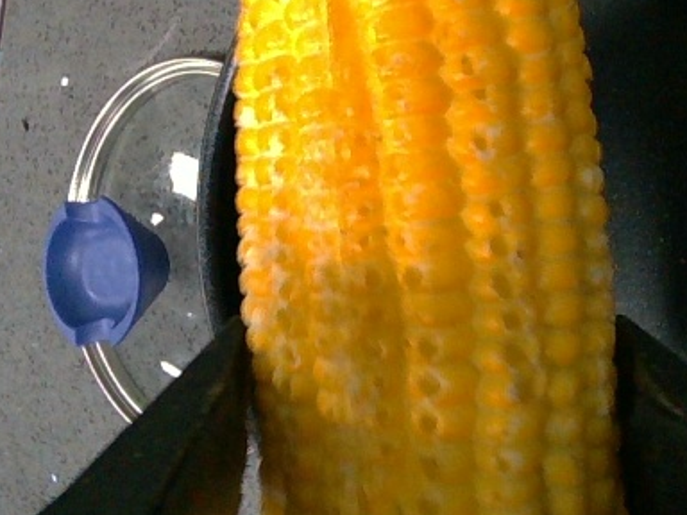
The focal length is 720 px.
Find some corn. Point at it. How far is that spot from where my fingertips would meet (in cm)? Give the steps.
Where the fingertips would meet: at (411, 333), depth ≈ 10.0 cm
Corn: at (417, 185), depth ≈ 7.8 cm
Ahead = object depth − fingertip depth = 7.8 − 10.0 = -2.2 cm
Right of the fingertips ≈ -0.1 cm
Down from the fingertips ≈ -2.1 cm
Total distance = √(ahead² + right² + down²) = √((-2.2)² + (-0.1)² + (-2.1)²) = 3.0 cm
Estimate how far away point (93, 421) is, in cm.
34.5
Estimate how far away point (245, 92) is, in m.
0.09
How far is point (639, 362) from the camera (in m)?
0.09
